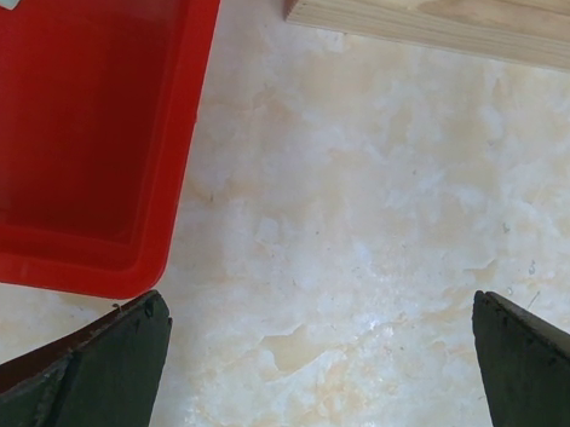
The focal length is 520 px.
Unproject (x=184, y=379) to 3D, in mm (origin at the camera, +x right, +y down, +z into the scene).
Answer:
(-62, 103, 323)

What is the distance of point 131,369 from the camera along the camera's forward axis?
12.0 centimetres

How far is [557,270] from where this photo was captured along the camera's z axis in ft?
1.243

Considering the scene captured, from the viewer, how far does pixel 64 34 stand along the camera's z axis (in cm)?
30.9

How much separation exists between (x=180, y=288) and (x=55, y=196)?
0.291 ft

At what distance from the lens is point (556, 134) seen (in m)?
0.378

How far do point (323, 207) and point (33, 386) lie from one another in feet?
0.880

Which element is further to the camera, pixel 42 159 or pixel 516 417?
pixel 42 159

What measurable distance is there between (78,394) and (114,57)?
0.258 m

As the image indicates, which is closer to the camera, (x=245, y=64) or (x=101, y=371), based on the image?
(x=101, y=371)

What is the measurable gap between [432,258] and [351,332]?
7.7 centimetres

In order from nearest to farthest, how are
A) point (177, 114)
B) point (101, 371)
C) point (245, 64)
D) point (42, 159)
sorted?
point (101, 371), point (177, 114), point (42, 159), point (245, 64)

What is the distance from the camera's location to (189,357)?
0.324 m

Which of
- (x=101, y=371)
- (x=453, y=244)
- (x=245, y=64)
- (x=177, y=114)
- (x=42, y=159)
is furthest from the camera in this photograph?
(x=453, y=244)

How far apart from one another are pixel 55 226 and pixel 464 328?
275mm

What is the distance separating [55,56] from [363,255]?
0.220 meters

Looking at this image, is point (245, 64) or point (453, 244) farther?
point (453, 244)

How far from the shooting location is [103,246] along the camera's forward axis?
30.7 centimetres

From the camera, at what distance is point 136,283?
0.244 metres

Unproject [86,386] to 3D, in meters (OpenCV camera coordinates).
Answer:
(-0.037, 0.032, 0.098)

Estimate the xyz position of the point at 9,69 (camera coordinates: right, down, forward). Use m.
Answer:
(-0.153, -0.080, 0.303)

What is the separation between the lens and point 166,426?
0.321m

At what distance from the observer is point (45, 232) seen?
0.304 meters
